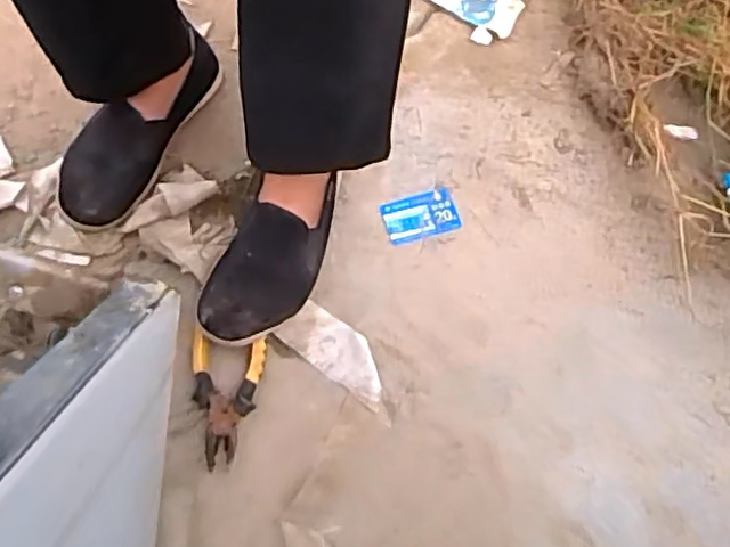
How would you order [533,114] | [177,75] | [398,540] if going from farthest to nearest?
[533,114] > [177,75] > [398,540]

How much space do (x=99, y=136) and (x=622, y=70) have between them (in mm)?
635

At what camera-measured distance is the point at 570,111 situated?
0.920 m

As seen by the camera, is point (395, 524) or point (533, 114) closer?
point (395, 524)

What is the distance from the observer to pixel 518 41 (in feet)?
3.130

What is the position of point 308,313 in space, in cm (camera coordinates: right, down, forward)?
(-6.3, 4.5, 80.2)

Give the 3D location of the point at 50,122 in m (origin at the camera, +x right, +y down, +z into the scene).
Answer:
(-0.389, -0.187, 0.893)

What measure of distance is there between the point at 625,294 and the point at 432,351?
0.237m

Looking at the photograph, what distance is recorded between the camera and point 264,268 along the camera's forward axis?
761 mm

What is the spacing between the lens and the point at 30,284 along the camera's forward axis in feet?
1.214

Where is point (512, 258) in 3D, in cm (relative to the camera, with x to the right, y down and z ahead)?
(17.4, -1.8, 85.1)

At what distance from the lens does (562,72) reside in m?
0.932

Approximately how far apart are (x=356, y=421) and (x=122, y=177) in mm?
381

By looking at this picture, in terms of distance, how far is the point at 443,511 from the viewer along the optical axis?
0.736m

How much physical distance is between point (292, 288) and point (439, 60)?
0.382 metres

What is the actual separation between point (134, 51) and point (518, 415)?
22.09 inches

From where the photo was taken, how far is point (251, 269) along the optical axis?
76.1 centimetres

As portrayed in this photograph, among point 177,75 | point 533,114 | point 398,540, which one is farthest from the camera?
point 533,114

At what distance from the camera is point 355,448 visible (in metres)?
0.753

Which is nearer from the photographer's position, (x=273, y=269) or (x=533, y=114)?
(x=273, y=269)

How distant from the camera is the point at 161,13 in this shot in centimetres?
75.9

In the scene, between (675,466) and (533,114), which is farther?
(533,114)

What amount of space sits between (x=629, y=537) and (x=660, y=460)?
0.287ft
